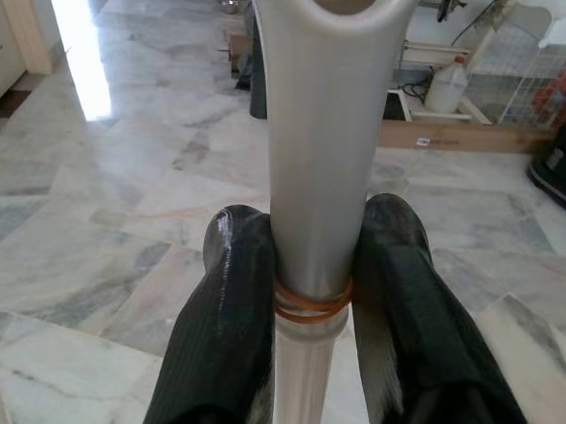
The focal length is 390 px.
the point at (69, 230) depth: 107.0 centimeters
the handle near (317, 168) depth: 7.2 centimeters
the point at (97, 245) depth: 104.1 centimeters
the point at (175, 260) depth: 103.3 centimeters
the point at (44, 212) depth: 110.8 centimeters
